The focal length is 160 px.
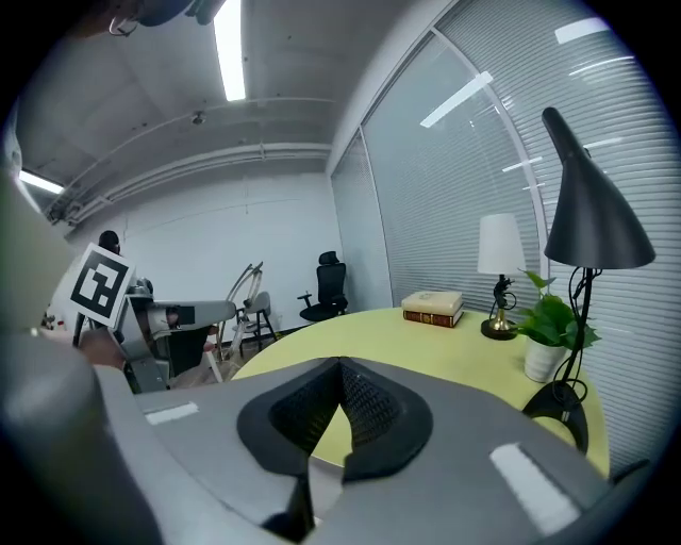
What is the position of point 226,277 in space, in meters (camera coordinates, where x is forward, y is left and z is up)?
(2.122, 1.723, -0.033)

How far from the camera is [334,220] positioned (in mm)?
2488

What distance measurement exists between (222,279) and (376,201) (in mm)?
2341

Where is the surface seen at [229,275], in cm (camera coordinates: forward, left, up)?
(213.5, 167.2, -0.1)

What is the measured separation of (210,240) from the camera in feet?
6.707

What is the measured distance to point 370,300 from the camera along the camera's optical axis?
1863 millimetres

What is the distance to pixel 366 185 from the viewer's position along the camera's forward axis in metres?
1.478

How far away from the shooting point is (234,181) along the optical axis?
2.110m

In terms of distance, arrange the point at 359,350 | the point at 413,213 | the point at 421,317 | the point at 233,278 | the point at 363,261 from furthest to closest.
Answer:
the point at 233,278 → the point at 363,261 → the point at 413,213 → the point at 421,317 → the point at 359,350

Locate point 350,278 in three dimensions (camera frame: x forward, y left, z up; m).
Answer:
(2.363, -0.148, -0.049)

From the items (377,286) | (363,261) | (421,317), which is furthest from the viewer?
(363,261)

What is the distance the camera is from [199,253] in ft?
6.559

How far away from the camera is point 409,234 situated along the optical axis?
1094 millimetres

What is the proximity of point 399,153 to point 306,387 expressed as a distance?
4.525 ft

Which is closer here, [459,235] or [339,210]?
[459,235]

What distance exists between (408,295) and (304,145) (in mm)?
2350

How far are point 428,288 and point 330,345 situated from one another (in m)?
0.784

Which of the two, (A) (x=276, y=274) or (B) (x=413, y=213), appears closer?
(B) (x=413, y=213)

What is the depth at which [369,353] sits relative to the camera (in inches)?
18.79

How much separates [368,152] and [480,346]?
1673 millimetres

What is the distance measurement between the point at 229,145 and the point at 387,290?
3165 millimetres

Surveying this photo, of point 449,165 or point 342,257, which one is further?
point 342,257

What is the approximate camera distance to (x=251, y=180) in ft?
7.172
